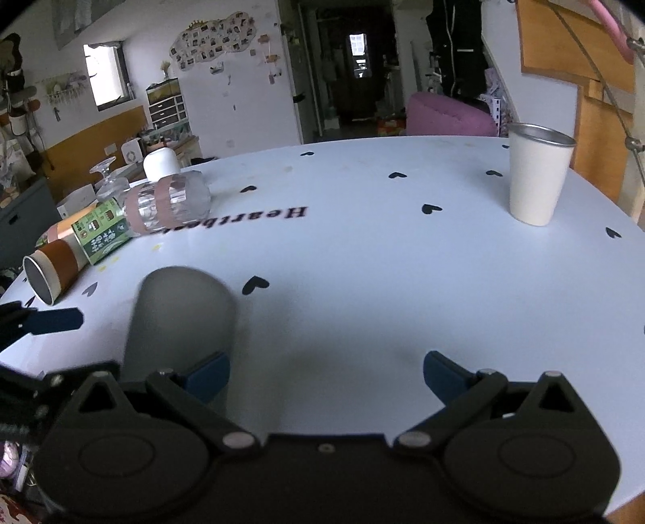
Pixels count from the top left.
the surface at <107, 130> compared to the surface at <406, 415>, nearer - The surface at <406, 415>.
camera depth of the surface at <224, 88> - 92 inches.
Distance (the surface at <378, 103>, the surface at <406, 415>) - 178 inches.
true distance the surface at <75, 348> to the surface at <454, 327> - 14 inches.
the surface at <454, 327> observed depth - 8 inches.
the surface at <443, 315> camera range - 8 inches.
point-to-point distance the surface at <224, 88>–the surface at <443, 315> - 119 inches.
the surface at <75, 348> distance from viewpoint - 9 inches.
